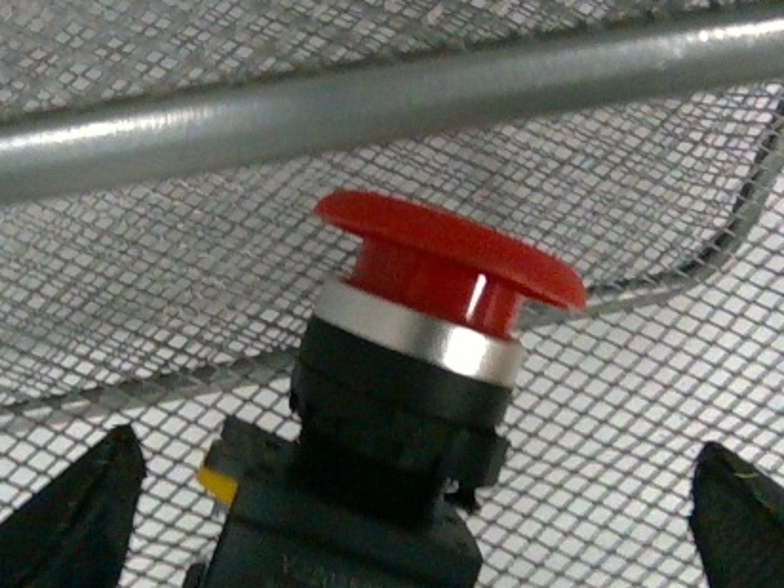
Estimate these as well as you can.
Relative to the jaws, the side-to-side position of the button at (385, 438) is 0.3 centimetres to the left.
